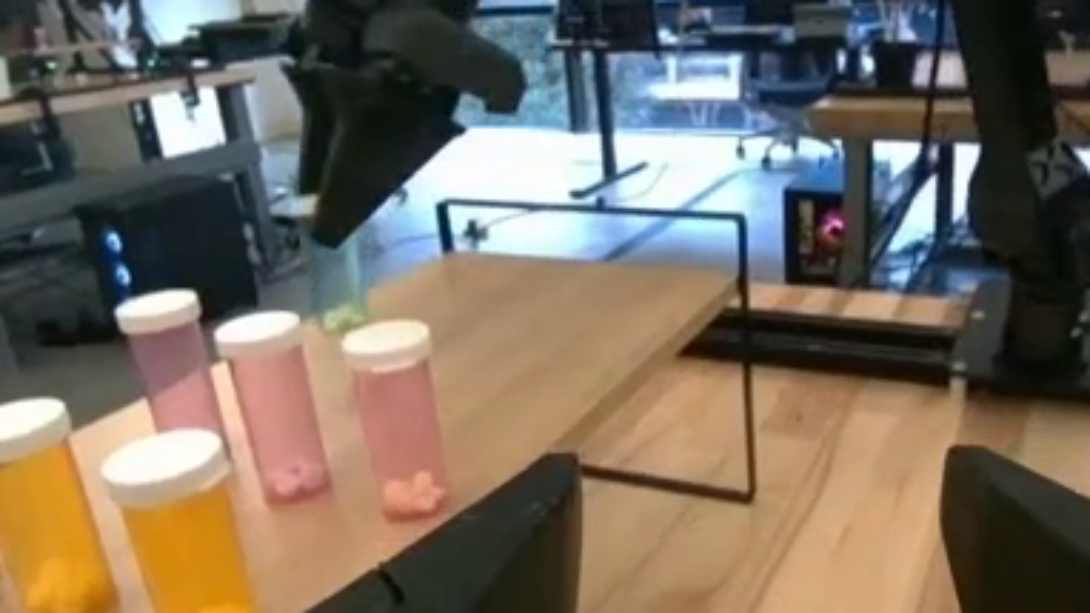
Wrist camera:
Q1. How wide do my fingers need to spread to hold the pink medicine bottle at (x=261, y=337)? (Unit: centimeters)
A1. Somewhere near 2.4 centimeters.

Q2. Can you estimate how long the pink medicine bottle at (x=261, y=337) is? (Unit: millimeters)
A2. About 66 millimeters.

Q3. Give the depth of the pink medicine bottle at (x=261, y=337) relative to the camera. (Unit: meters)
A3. That's 0.301 meters.

